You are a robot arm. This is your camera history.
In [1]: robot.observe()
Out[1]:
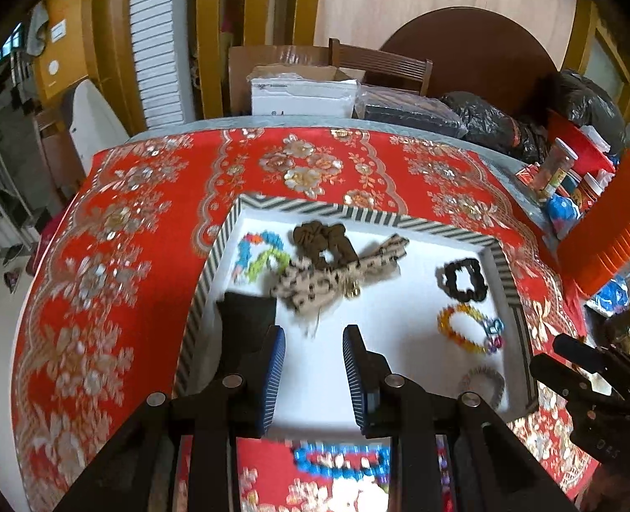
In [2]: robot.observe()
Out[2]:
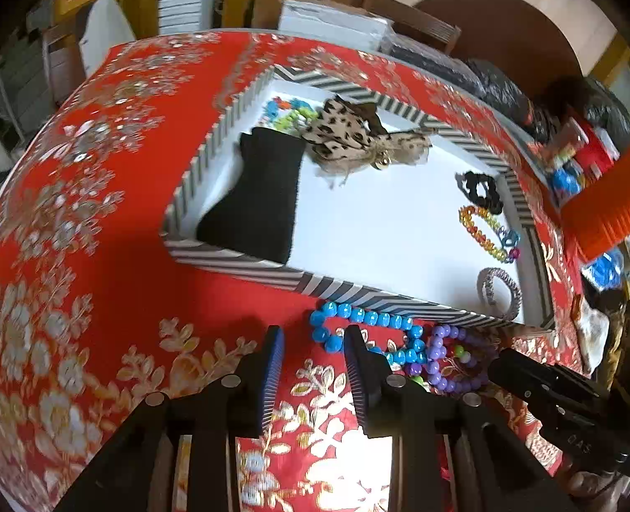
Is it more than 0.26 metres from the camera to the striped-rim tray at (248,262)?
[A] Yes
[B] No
B
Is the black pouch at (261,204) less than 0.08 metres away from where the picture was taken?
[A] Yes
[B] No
B
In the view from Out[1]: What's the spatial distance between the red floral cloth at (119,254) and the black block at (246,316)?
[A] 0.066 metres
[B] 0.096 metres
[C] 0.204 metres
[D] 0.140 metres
C
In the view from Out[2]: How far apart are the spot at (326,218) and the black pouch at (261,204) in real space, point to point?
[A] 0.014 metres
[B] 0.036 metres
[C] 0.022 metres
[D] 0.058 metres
D
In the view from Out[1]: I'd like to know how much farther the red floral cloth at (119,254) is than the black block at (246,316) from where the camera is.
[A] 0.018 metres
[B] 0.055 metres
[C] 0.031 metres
B
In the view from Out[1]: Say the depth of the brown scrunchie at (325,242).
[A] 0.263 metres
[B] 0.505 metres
A
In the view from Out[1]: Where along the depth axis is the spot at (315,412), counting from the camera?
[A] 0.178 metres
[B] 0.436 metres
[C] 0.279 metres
A
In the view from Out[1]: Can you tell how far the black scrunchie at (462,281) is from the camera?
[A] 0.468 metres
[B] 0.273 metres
B
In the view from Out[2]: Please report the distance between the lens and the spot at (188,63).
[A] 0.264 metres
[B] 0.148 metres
A
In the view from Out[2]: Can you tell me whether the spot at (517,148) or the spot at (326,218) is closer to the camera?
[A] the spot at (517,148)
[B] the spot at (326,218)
B
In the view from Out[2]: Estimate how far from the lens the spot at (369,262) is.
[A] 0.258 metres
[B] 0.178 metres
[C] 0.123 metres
B
